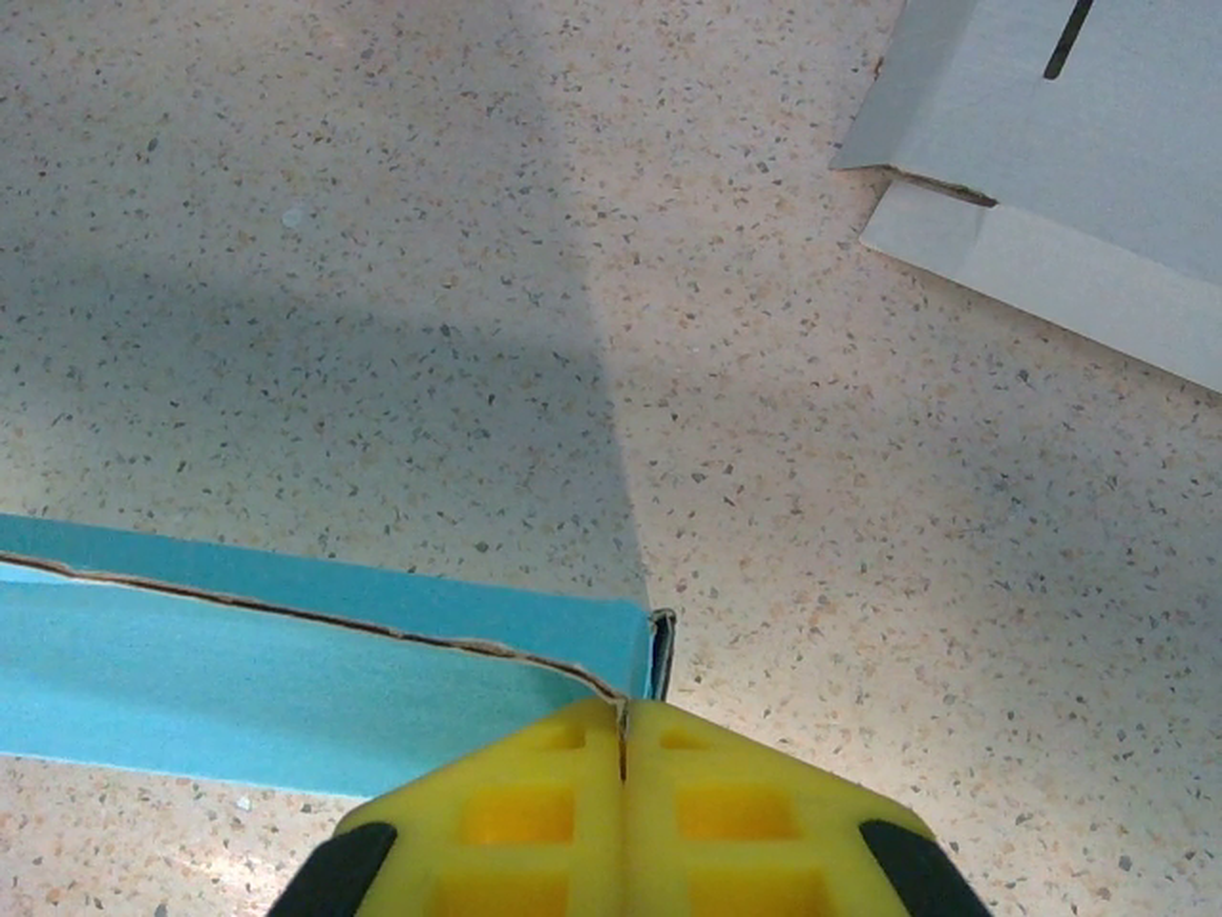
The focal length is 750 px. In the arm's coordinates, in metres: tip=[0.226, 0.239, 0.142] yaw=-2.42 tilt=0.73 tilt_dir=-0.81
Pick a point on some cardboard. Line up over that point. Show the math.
Cardboard: at (1058, 151)
Spot straight below the gripper: (639, 703)
Gap right in the picture ≈ 0.133 m
Gap up in the picture ≈ 0.162 m
Picture right, in the arm's axes = (cos(yaw), sin(yaw)) = (cos(-2.42), sin(-2.42)) = (-0.751, -0.661)
Picture up, in the arm's axes = (-sin(yaw), cos(yaw)) = (0.661, -0.751)
Move = gap right × picture right + gap up × picture up = 0.133 × (-0.751, -0.661) + 0.162 × (0.661, -0.751) = (0.007, -0.210) m
New position = tip + move = (0.226, 0.239) + (0.007, -0.210) = (0.233, 0.029) m
Length of the move = √(0.007² + (-0.210)²) = 0.210 m
Lined up before the move (within 0.02 m)? 0.210 ≥ 0.02, so no
